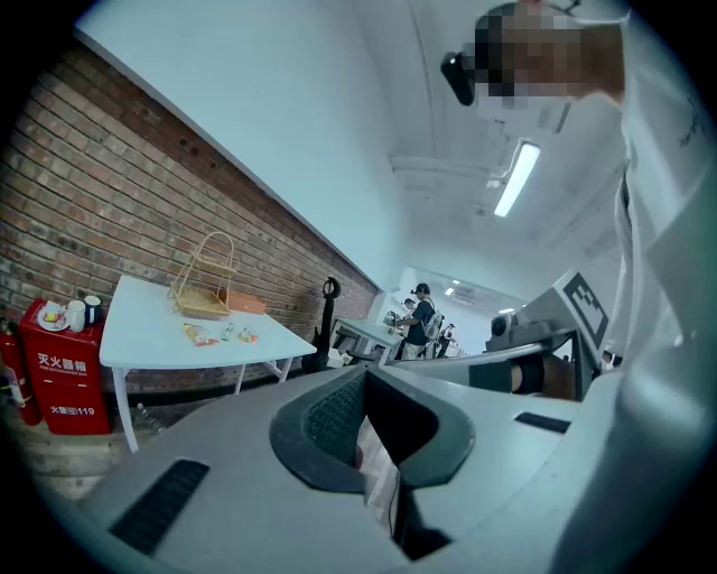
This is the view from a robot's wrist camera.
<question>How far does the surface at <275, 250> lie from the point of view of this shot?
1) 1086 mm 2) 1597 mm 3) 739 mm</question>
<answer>1</answer>
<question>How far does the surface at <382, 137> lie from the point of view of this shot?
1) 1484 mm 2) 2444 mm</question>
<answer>1</answer>
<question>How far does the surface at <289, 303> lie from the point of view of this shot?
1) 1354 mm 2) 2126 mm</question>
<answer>1</answer>
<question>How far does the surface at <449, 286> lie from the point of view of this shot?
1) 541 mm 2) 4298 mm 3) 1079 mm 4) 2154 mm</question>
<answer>2</answer>
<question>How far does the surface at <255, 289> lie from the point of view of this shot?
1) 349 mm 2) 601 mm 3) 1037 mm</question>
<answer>3</answer>
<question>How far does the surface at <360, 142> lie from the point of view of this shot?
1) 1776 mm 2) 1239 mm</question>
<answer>2</answer>
